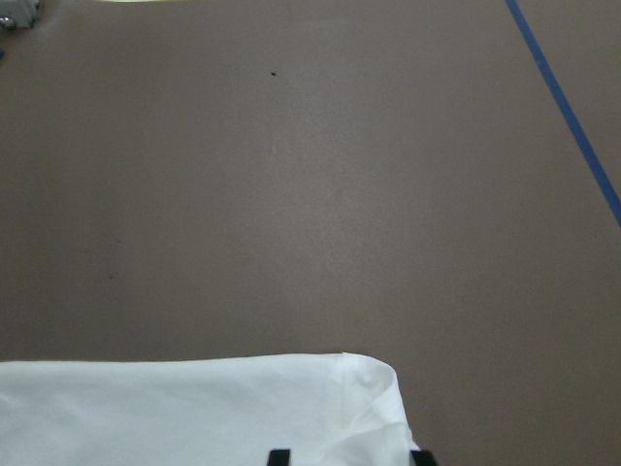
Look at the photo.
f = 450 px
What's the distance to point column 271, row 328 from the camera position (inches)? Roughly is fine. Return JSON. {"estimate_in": 10}
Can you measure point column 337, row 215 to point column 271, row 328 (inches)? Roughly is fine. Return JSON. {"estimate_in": 3}
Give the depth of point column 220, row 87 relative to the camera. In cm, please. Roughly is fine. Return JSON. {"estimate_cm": 31}
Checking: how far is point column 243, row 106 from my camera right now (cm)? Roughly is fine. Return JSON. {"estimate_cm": 30}
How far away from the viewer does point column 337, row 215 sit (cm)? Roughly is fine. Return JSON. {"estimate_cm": 28}
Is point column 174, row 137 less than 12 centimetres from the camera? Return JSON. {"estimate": false}
